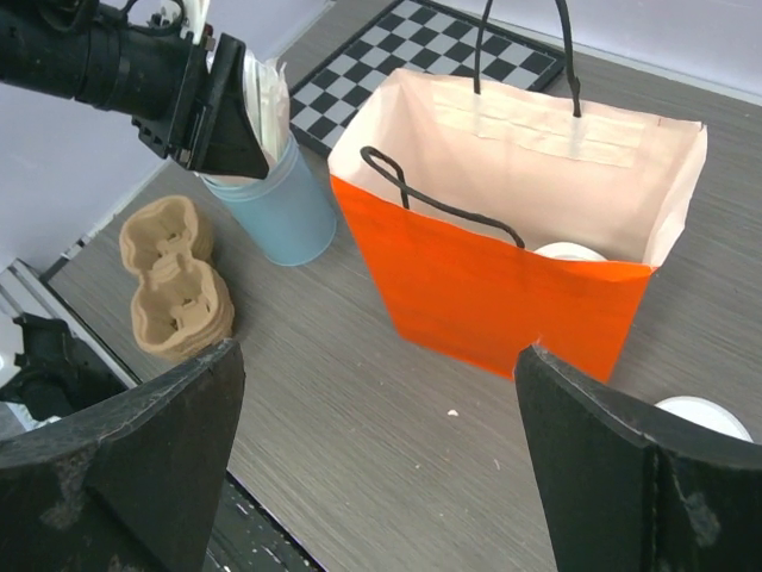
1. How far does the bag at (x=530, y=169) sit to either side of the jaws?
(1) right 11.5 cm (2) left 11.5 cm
(1)
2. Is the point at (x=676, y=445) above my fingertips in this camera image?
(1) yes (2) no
(2)
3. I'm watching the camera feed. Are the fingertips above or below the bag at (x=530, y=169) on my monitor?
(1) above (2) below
(2)
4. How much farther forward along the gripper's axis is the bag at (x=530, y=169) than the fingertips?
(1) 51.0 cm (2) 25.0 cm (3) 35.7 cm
(2)
